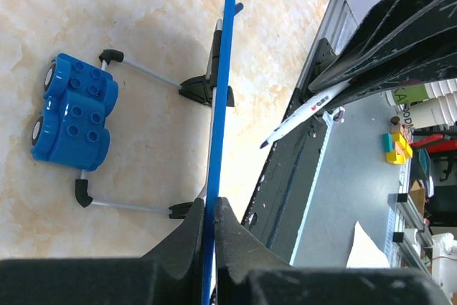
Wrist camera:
The blue plastic toy brick at (72, 138) has a width of 0.047 metres.
Measured from the camera, the pen at (318, 100) is 0.221 metres away.
As the crow flies, the pen at (318, 100) to the blue plastic toy brick at (72, 138) is 0.187 metres.
By my estimate, the blue plastic toy brick at (72, 138) is 0.239 metres from the camera.
At its longest, the blue plastic toy brick at (72, 138) measures roughly 0.091 metres.
